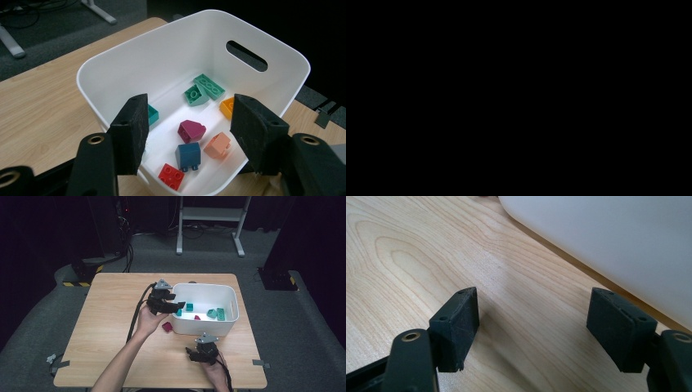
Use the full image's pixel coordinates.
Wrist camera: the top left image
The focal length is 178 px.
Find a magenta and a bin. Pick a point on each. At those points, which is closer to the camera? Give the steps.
Magenta: at (190, 130), depth ≈ 27.6 cm
Bin: at (122, 57), depth ≈ 22.2 cm
Depths: 22.2 < 27.6
Closer: bin
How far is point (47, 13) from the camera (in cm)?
158.9
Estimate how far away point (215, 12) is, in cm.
29.3
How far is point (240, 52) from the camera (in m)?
1.552
